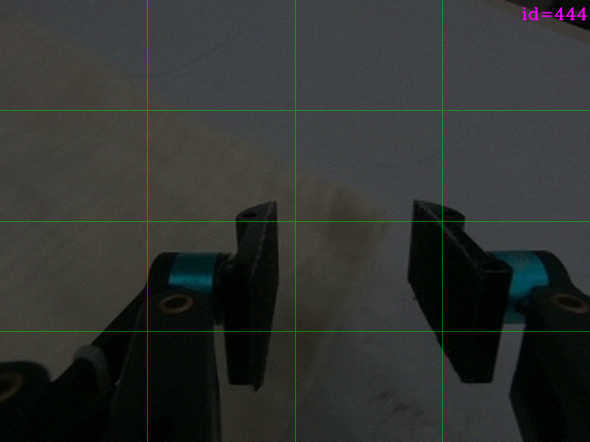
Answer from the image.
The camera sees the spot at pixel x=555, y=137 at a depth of 20.4 centimetres.
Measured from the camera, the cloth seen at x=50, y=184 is 15.8 centimetres away.
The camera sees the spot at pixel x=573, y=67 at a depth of 24.9 centimetres.
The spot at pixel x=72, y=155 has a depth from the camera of 16.8 centimetres.
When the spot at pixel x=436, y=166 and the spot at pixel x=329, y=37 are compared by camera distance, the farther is the spot at pixel x=329, y=37.
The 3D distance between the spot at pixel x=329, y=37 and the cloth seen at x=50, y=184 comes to 17.2 centimetres.
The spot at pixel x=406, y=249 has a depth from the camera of 15.5 centimetres.
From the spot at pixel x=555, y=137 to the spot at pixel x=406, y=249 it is 11.8 centimetres.
